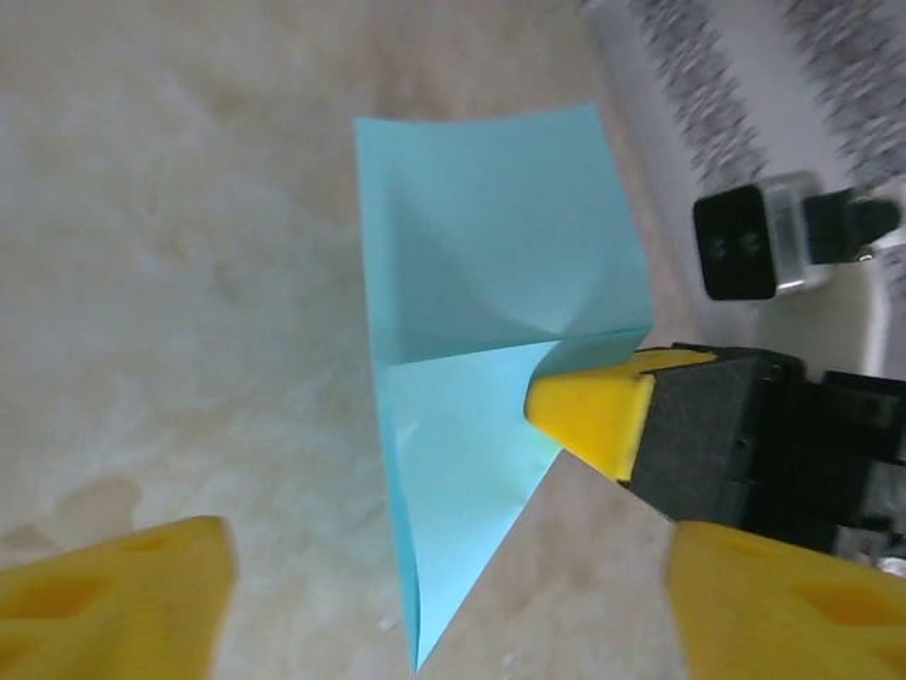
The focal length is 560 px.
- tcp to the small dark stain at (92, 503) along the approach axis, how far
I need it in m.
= 0.071
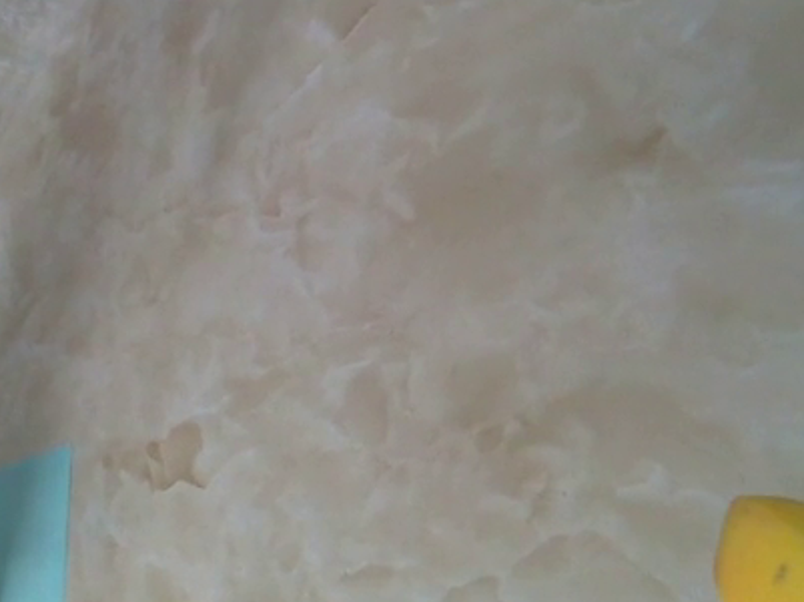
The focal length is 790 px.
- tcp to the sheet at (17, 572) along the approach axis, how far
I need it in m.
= 0.214
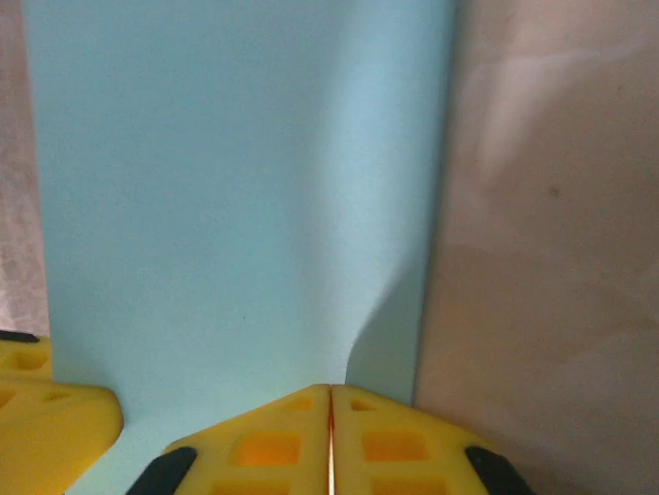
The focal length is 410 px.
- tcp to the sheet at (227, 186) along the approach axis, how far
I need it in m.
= 0.027
